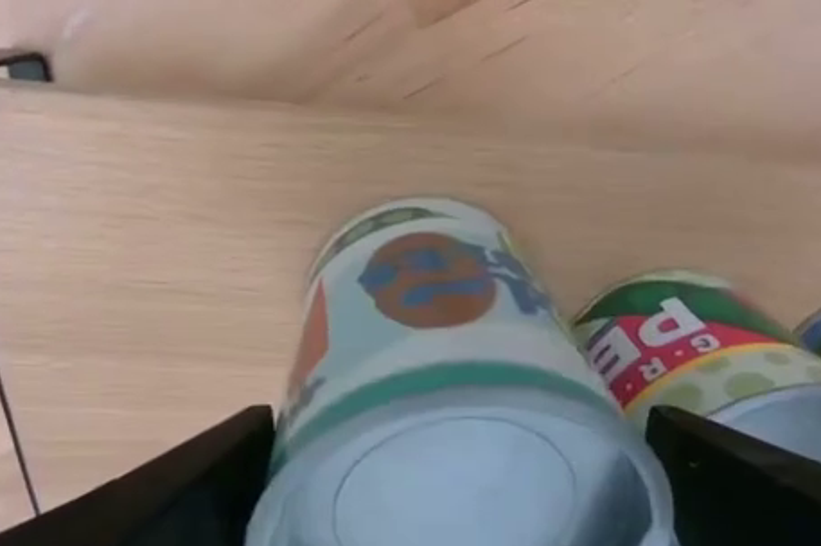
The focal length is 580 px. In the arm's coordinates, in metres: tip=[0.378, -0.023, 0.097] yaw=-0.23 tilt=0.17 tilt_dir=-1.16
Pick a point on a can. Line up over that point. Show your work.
Can: pixel (464, 518)
Going straight down, the gripper lands at: (470, 425)
Gap right in the picture ≈ -0.004 m
Gap up in the picture ≈ -0.005 m
Picture right, in the arm's axes = (cos(yaw), sin(yaw)) = (cos(-0.23), sin(-0.23)) = (0.974, -0.228)
Picture up, in the arm's axes = (-sin(yaw), cos(yaw)) = (0.228, 0.974)
Move = gap right * picture right + gap up * picture up = -0.004 * (0.974, -0.228) + (-0.005) * (0.228, 0.974) = (-0.005, -0.004) m
Goal = tip + move = (0.378, -0.023) + (-0.005, -0.004) = (0.373, -0.027) m
Distance to move = sqrt((-0.005)^2 + (-0.004)^2) = 0.006 m
Already lined up (within 0.02 m)? 0.006 < 0.02, so yes
